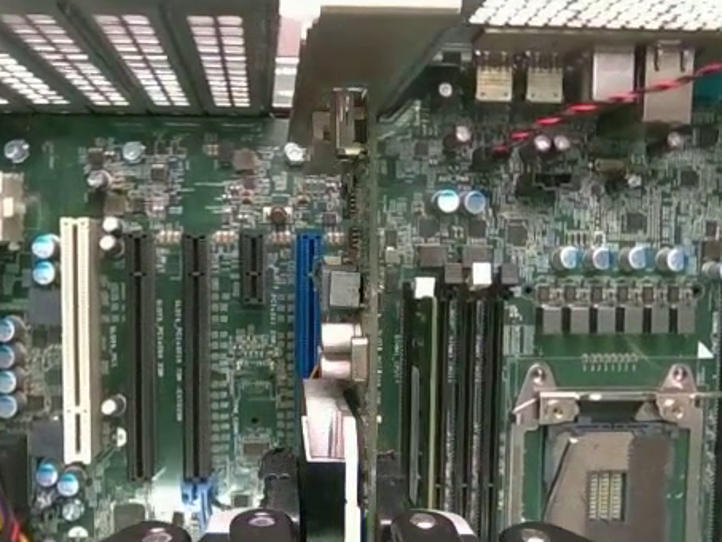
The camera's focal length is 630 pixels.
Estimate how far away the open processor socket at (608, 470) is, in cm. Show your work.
Physical span: about 7.7 cm
Edges: (510, 467), (701, 473)
Span in pixels = sqrt((701 - 510)^2 + (473 - 467)^2) = 191 px
Distance = focal length * physical span / span in pixels = 630 * 7.7 / 191 = 25.4 cm
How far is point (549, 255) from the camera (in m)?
0.23
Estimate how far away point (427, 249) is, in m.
0.23
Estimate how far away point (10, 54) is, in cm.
15.8
